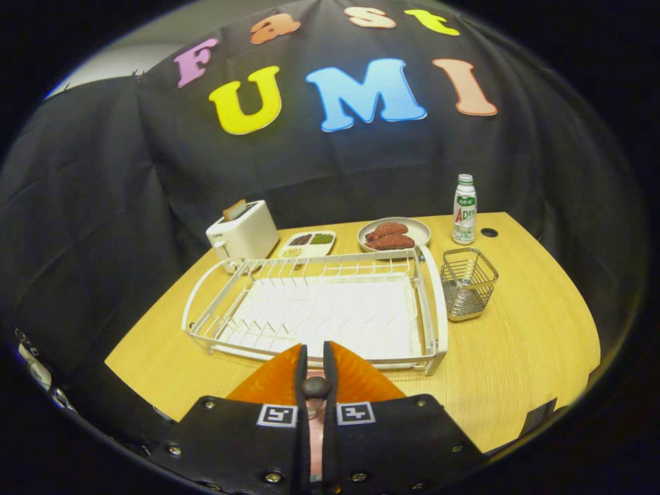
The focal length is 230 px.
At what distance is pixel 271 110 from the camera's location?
2.044 feet

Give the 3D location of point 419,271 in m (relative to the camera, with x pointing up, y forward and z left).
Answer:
(-0.046, 0.358, -0.152)

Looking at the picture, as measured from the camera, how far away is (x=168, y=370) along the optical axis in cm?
28.6

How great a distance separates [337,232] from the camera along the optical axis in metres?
0.737

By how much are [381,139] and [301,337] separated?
68.1 centimetres

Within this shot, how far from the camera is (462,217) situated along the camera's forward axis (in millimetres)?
476

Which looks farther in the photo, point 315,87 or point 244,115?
point 244,115

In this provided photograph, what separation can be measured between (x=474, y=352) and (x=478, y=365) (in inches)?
1.06

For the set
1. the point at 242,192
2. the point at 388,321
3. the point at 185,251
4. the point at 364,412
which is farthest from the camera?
the point at 185,251

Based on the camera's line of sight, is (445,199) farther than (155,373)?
Yes

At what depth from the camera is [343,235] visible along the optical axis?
0.707 meters

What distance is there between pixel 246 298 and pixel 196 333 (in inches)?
7.15

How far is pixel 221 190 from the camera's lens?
2.664ft

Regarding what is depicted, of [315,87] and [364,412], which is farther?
[315,87]

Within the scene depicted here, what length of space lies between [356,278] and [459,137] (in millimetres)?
631

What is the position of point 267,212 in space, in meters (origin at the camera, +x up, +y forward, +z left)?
(0.128, 0.688, 0.198)

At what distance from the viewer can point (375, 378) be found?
9.4cm

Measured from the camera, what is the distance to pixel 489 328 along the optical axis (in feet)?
0.883

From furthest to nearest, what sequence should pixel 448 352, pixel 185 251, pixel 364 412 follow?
pixel 185 251, pixel 448 352, pixel 364 412

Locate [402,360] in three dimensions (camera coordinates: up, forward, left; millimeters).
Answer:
(-139, 206, -81)

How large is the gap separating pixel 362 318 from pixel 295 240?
1.368 ft

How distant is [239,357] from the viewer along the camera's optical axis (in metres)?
0.319

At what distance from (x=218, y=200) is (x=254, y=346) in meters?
0.735
